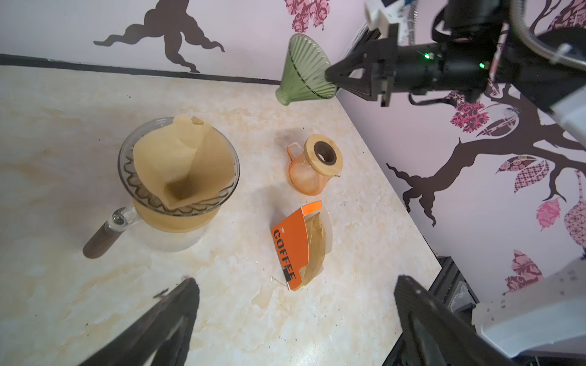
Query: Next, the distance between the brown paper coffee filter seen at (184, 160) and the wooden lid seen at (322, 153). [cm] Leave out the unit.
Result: 30.8
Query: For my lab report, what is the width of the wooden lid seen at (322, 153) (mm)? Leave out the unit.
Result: 98
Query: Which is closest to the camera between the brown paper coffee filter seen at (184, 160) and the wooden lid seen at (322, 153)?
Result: brown paper coffee filter
